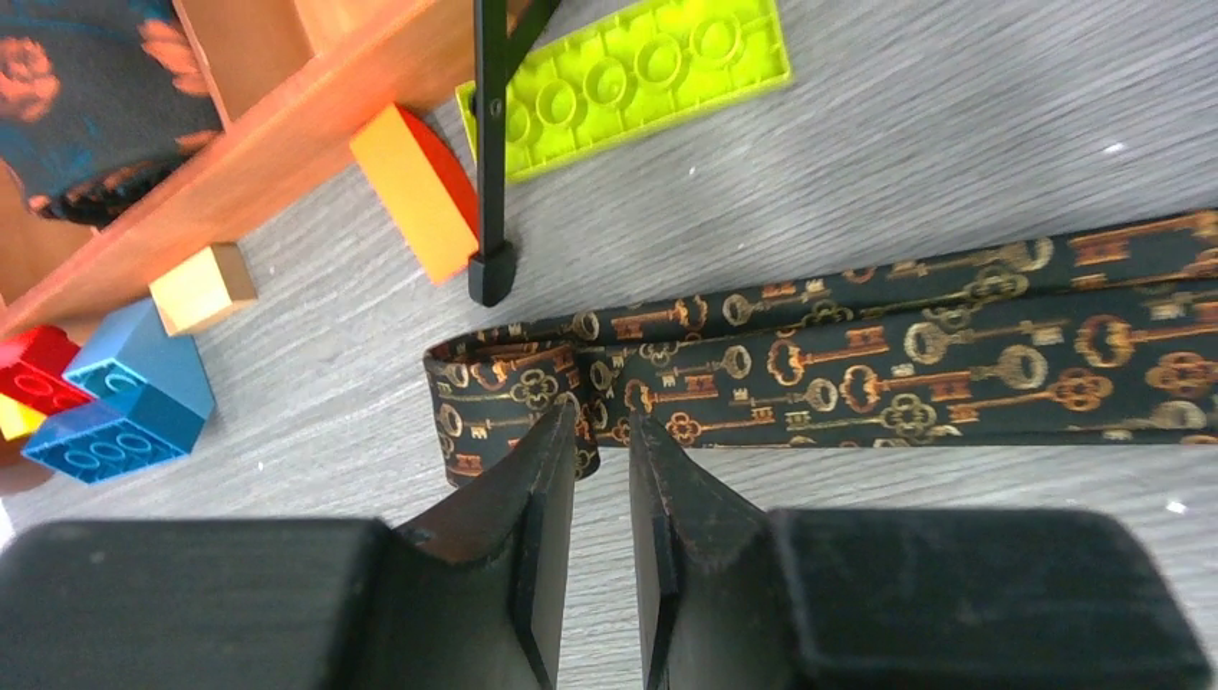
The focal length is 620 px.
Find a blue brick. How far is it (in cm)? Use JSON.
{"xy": [132, 430], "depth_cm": 26.3}
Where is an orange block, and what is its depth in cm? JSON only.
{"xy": [408, 161], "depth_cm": 19.8}
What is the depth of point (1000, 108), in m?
0.147
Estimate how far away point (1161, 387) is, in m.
0.139
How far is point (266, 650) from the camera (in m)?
0.030
